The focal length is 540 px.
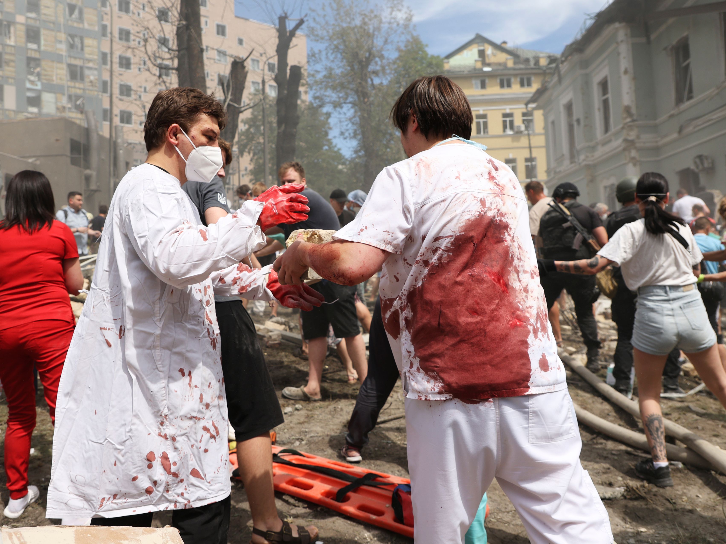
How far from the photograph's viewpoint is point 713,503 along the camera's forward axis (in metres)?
3.21

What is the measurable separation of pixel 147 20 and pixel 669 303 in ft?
52.9

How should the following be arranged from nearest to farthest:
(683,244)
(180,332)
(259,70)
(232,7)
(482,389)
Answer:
(482,389) < (180,332) < (683,244) < (232,7) < (259,70)

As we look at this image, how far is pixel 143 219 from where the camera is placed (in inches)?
66.2

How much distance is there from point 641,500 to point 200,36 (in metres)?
9.98

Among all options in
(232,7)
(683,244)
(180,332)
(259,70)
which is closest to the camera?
(180,332)

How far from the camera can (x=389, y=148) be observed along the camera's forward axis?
2736 cm

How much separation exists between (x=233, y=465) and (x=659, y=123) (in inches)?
748

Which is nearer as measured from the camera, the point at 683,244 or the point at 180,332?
the point at 180,332

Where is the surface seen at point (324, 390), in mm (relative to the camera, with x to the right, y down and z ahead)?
(-375, 1158, 5319)

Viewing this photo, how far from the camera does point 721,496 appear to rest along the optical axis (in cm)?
328

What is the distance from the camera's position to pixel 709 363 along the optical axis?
3392 mm

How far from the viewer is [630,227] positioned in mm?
3600

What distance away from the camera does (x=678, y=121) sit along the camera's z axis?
16.6 m

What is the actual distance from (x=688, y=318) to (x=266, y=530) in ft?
9.06

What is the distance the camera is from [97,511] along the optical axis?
1704mm

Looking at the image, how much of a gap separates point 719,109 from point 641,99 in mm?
4408

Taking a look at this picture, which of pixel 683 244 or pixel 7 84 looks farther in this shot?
pixel 7 84

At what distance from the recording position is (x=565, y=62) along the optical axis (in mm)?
23859

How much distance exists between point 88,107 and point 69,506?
72.1ft

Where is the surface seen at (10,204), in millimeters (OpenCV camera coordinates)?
(-1971, -377, 3030)

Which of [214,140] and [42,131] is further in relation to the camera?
[42,131]

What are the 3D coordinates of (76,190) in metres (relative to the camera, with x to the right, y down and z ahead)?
(-10.09, -2.88, 19.09)
